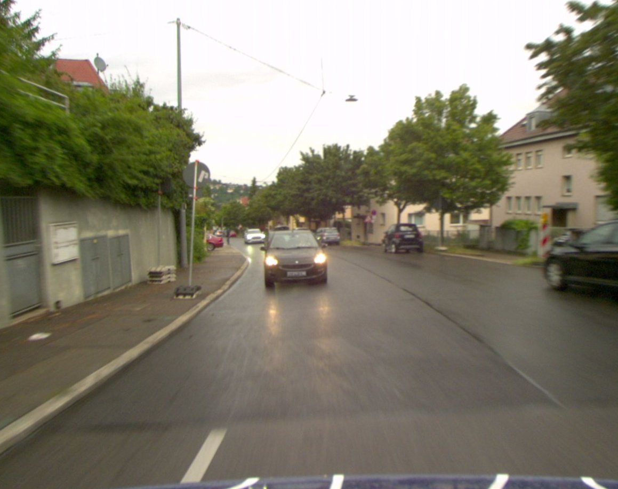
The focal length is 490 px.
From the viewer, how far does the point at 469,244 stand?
98.0 feet

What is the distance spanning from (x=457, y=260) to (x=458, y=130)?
7676mm

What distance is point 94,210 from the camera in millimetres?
10751

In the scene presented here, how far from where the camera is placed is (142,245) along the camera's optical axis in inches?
543

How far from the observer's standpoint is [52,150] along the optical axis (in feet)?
27.8

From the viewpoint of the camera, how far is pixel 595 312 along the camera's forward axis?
8.09 metres

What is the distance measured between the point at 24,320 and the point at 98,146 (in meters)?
3.57

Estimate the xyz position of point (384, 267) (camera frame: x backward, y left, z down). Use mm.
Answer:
(-17461, -2794, 813)

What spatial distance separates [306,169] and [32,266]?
1768 inches

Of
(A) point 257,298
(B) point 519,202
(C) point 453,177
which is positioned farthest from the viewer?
(B) point 519,202

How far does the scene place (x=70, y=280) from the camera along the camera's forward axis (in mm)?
9693

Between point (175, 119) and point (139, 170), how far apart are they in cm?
436

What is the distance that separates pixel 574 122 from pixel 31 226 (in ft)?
38.7

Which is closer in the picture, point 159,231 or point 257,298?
point 257,298

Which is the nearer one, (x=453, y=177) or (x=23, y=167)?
(x=23, y=167)

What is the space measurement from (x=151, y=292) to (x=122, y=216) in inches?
79.2

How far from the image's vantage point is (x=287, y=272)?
1236 cm

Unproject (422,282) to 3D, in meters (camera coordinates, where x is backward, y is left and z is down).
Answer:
(-12.89, -3.11, 0.99)

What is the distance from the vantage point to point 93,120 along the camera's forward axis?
11.4m

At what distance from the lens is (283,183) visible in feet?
224

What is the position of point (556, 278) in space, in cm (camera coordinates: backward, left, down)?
(-952, -505, 69)

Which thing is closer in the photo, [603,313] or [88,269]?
[603,313]

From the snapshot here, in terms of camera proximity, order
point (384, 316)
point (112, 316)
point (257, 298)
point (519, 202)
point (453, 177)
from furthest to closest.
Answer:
point (519, 202) → point (453, 177) → point (257, 298) → point (112, 316) → point (384, 316)
